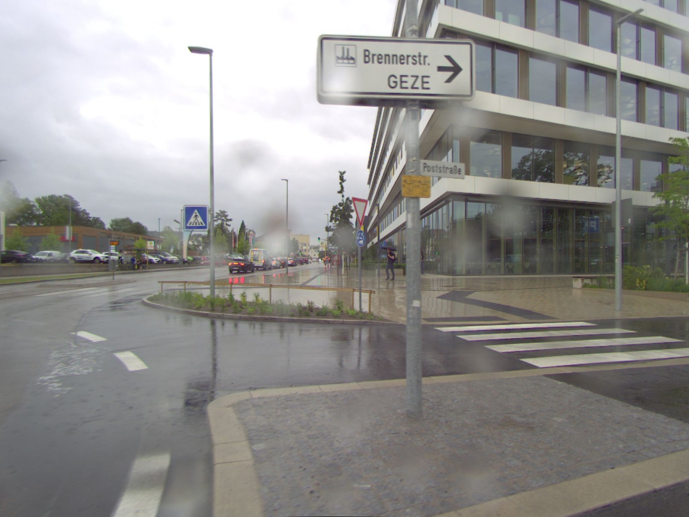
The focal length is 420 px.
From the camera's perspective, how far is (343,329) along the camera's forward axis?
1159 cm

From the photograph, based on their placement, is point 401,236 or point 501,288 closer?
point 401,236

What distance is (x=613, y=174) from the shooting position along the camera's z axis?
494 inches

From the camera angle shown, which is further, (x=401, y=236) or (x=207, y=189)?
(x=207, y=189)

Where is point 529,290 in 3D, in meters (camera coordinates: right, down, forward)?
(6.42, 1.05, 14.88)

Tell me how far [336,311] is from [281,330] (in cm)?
160

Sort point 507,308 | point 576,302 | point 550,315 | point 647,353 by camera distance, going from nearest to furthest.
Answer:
point 647,353 → point 550,315 → point 507,308 → point 576,302

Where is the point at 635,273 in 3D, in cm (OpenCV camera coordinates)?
(1155, 56, 1709)

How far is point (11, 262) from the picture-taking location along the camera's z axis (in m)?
31.6

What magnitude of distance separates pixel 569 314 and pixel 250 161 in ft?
34.3

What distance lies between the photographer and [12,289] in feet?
52.4

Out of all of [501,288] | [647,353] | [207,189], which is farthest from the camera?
[501,288]

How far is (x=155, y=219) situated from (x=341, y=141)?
1132 cm

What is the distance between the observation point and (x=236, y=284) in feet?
46.8

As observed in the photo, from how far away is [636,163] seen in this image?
33915 mm

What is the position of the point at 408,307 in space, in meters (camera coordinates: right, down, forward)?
(0.60, 0.45, 4.05)

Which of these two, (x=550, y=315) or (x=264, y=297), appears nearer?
(x=550, y=315)

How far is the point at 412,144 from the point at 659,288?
51.8 ft

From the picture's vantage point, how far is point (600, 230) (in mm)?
32771

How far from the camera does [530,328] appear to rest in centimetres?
854

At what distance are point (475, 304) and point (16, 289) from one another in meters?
17.0

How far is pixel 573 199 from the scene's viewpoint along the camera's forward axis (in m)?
31.3

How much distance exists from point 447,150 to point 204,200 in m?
11.4
